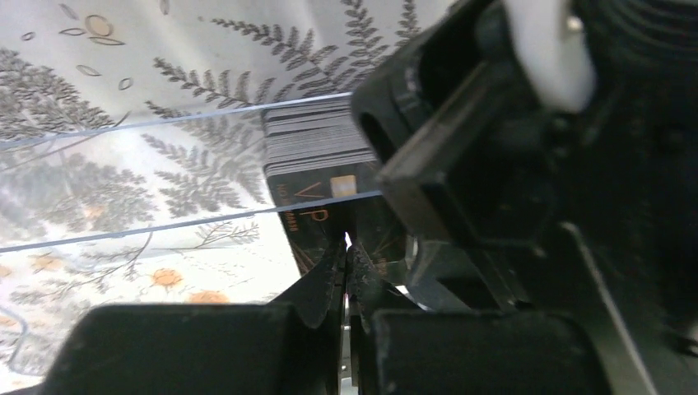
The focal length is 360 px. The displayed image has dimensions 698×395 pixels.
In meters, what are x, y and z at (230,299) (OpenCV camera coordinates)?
(-0.089, 0.072, 0.261)

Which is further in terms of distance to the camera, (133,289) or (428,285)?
(133,289)

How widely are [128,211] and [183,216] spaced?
2.7 cm

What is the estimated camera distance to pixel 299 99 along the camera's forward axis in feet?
0.49

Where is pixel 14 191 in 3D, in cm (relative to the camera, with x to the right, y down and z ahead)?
(-16.0, -0.5, 16.7)

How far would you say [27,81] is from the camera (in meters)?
0.13

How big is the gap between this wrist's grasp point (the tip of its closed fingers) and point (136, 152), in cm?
10.4

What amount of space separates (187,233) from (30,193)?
73mm

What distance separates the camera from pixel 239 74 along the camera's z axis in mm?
139

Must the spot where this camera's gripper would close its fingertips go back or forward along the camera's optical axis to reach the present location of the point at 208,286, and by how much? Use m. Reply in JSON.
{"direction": "forward", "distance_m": 0.096}

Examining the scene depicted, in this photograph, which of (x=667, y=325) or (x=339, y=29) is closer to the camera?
(x=667, y=325)

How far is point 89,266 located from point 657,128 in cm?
26.5

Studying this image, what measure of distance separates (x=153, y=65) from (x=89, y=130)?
0.149 ft

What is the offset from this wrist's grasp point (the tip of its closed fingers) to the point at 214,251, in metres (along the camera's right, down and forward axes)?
(-0.082, 0.012, 0.068)

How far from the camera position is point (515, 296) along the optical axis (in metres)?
0.06

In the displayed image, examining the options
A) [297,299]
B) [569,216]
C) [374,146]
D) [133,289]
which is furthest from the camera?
[133,289]

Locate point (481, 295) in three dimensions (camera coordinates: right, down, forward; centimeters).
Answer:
(3.9, 2.8, 10.6)

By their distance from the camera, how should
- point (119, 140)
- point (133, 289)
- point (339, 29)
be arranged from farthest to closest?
point (133, 289) > point (119, 140) > point (339, 29)

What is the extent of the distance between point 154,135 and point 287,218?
74 mm

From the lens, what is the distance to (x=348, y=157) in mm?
122

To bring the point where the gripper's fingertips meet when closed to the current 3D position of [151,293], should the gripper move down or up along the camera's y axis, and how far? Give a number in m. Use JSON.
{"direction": "down", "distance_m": 0.045}

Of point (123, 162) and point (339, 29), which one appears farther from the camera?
point (123, 162)

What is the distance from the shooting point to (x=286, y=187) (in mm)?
124

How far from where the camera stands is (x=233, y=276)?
0.24 m

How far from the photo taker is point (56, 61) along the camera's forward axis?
0.418 ft

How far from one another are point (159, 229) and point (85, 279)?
2.96 inches

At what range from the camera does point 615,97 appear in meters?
0.04
